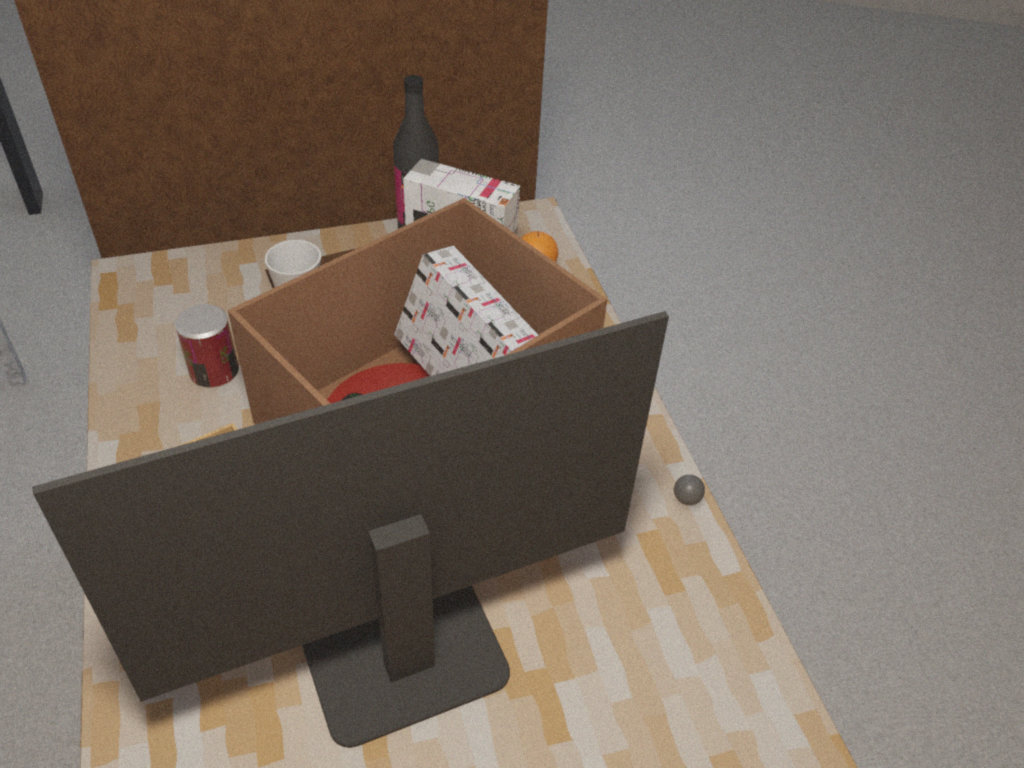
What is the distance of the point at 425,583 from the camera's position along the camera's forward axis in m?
1.012

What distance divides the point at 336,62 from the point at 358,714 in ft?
3.629

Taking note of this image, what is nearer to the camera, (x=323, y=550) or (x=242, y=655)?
(x=323, y=550)

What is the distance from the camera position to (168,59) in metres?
1.594

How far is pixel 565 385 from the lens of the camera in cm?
92.4

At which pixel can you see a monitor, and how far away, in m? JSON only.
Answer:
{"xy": [360, 526], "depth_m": 0.943}

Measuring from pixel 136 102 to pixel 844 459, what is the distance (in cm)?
183.2

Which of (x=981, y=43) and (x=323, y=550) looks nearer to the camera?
(x=323, y=550)

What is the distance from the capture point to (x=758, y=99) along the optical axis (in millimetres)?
3727

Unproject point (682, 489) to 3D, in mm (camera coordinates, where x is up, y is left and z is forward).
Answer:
(-143, -232, 1314)

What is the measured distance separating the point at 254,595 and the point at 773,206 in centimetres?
267.3

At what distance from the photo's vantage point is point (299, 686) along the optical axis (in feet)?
3.716

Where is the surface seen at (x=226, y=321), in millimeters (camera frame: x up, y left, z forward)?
(91, 415, 1407)

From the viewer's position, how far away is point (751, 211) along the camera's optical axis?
10.536 ft

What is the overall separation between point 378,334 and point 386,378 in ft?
0.235

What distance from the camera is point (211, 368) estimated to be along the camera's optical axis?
142.6 cm

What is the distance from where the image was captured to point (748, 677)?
1.162 meters

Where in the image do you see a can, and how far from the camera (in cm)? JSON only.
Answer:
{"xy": [207, 345], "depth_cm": 139.4}

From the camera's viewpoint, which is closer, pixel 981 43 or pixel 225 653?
pixel 225 653
